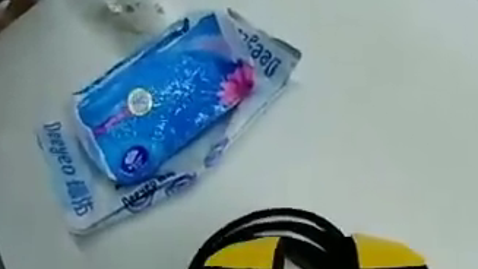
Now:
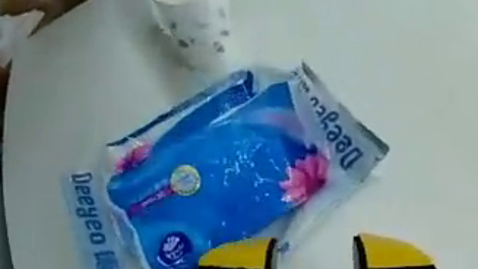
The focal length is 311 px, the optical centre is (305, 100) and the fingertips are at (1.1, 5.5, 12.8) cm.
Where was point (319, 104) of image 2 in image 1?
[243, 33]
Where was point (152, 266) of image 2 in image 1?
[116, 176]
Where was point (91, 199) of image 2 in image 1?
[61, 141]
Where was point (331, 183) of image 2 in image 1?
[257, 88]
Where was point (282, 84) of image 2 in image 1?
[211, 15]
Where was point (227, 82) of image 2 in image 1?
[167, 31]
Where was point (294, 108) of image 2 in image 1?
[222, 34]
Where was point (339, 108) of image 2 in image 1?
[259, 33]
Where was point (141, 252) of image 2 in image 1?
[106, 167]
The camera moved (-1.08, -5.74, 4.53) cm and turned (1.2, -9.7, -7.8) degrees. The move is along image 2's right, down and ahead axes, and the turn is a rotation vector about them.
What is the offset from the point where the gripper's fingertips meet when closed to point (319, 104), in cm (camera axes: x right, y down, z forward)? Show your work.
In image 1: (243, 33)
Lens distortion: small
With the camera's turn undone = (243, 33) rotated by (-1.2, 9.7, 7.8) degrees = (305, 37)
Parallax in y = 37 - 104 = -67 px
Pixels from centre = 37 - 100 = -63 px
Depth = (focal length · move down - pixels from centre · move ahead) / parallax = (311 · (-5.74) - (-63) · 4.53) / (-67) = (-1785.14 - (-285.39)) / (-67) = -1499.75 / (-67) = 22.4 cm
Right of the camera = (x - centre x) · depth / focal length = (319 - 305) · 22.4 / 311 = 1.0 cm
Down from the camera = (y - centre y) · depth / focal length = (104 - 100) · 22.4 / 311 = 0.3 cm
Offset = (right, down, depth) - fingertips = (1.0, 0.3, 22.4) - (1.1, 5.5, 12.8) = (-0.1, -5.2, 9.6) cm
Would the fingertips close on that exact spot? no
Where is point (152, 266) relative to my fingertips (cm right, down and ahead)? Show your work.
In image 1: (116, 176)
Lens distortion: too large to triangulate
Depth ≈ 14.6 cm
Right of the camera ≈ -8.9 cm
Down from the camera ≈ 9.7 cm
Offset = (right, down, depth) - fingertips = (-8.9, 9.7, 14.6) - (1.1, 5.5, 12.8) = (-10.0, 4.2, 1.8) cm
Would the fingertips close on that exact spot? no
